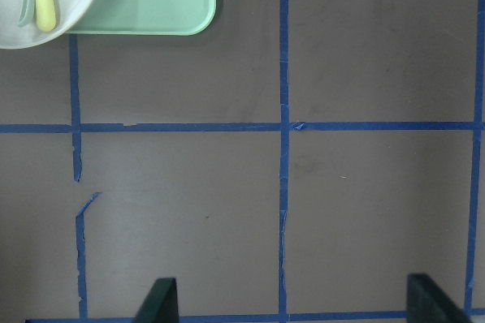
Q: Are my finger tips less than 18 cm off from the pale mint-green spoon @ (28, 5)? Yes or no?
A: no
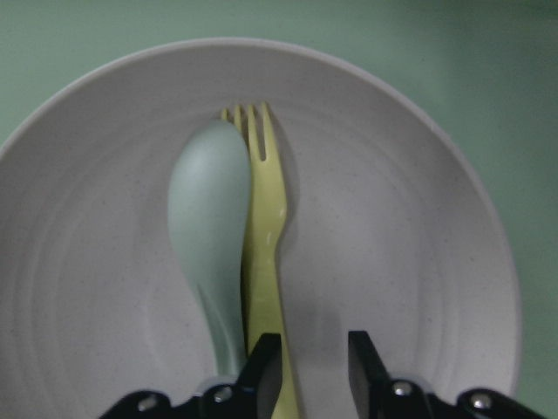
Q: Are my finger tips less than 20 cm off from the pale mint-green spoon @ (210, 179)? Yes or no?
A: yes
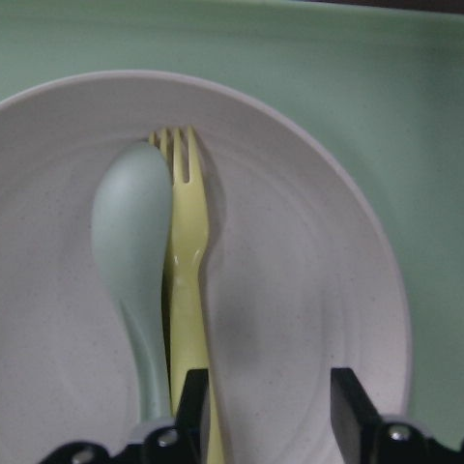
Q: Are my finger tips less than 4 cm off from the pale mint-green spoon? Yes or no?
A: no
